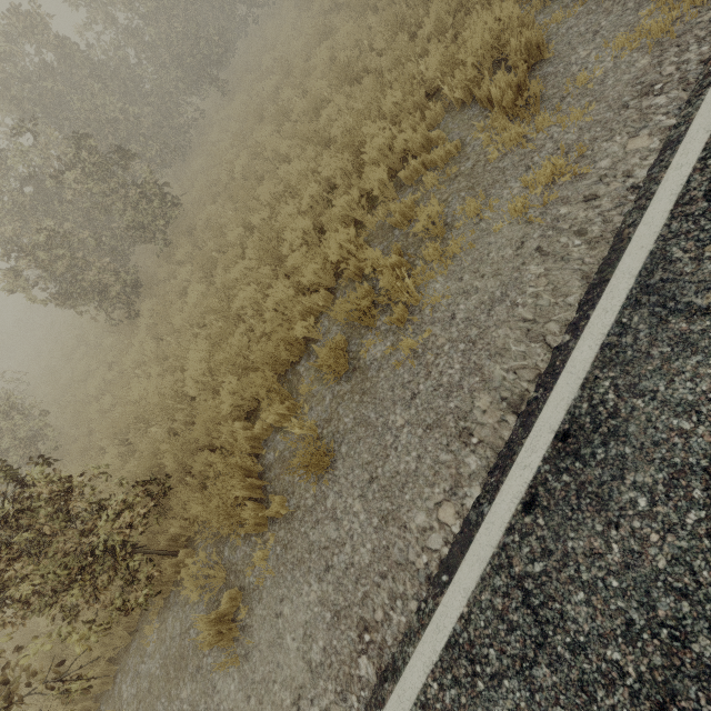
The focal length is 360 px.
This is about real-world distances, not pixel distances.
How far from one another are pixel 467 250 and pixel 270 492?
3929 millimetres

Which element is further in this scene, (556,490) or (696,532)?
(556,490)

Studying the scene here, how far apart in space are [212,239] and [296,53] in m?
8.21

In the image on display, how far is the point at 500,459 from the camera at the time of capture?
3.02m

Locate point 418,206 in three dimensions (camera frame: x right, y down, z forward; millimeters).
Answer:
(908, -2161, 5141)

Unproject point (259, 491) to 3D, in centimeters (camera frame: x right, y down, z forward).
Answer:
(-128, 181, 472)

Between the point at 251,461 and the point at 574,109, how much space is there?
5.73m

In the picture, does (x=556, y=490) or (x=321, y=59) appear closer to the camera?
(x=556, y=490)

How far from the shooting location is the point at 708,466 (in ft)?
7.02

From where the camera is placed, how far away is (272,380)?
4867mm

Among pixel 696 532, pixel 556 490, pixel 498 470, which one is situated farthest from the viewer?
pixel 498 470

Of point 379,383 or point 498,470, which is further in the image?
point 379,383

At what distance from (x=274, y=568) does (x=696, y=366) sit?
4.36 m

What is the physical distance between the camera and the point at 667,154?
10.3ft

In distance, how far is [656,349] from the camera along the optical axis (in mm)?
2555

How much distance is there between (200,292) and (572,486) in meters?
8.48

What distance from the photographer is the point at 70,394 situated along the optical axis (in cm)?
1227

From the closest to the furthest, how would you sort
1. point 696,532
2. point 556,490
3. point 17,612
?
point 696,532 → point 556,490 → point 17,612

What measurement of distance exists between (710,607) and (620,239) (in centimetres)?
269

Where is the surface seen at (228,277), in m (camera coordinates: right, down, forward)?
(-2.67, -1.64, 7.46)

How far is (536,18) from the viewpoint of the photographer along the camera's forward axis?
5.20 metres

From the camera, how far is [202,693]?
403cm
